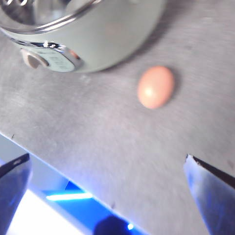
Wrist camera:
Question: how much left or right till im lined up with the egg at pixel x=156, y=87
Use inches. Just the number. Count left as positive.
Answer: -2.5

Question: How far past the fingertips, in the pointing direction, is the egg at pixel x=156, y=87? Use inches. Just the number.
Answer: 6.6

